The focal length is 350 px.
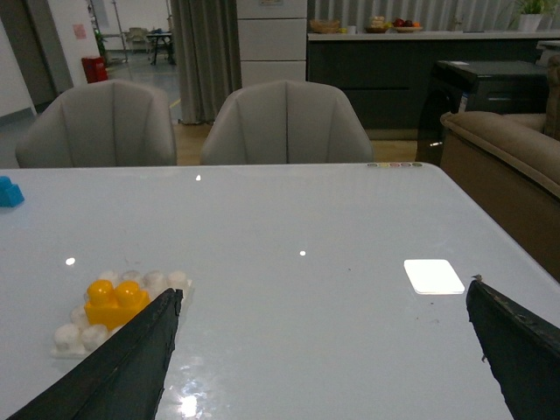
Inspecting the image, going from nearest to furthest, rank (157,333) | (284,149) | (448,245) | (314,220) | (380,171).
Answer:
(157,333)
(448,245)
(314,220)
(380,171)
(284,149)

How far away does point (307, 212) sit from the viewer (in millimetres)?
685

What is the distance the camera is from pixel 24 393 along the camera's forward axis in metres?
0.358

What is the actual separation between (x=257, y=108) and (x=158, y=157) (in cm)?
30.8

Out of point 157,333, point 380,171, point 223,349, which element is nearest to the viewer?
point 157,333

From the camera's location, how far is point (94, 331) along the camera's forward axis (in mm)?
382

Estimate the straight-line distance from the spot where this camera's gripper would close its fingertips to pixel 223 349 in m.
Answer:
0.338

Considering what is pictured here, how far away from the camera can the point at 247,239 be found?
604 millimetres

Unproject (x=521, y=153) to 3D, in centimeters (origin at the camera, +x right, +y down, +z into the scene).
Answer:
(79.2, -19.9, 113.1)

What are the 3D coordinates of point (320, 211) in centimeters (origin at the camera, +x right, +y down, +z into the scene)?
(7.9, -0.6, 68.4)

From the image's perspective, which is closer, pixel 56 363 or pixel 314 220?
pixel 56 363

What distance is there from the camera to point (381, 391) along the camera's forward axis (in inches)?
14.03

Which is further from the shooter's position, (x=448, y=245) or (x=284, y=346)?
(x=448, y=245)

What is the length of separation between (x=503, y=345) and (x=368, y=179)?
29.65 inches

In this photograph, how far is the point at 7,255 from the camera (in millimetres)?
570

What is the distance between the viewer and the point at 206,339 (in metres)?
0.415

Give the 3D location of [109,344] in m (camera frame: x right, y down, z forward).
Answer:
(-0.037, 0.028, 0.076)

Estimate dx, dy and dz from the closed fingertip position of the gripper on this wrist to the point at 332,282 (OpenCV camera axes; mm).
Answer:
(68, 75, 402)

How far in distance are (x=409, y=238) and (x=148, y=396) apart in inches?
22.66

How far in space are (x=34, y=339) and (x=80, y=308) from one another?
0.232 ft

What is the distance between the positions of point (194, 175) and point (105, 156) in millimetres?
373

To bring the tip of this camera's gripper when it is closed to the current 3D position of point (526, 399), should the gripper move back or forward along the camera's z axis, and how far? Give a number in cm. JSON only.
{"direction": "back", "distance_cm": 2.1}

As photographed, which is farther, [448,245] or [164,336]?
[448,245]

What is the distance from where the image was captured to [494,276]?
508 mm

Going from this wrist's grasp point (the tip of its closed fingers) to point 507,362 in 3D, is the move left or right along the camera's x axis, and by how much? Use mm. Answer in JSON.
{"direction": "right", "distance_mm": 47}

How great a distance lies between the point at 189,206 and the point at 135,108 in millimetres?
463

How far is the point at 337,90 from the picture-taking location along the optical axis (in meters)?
1.000
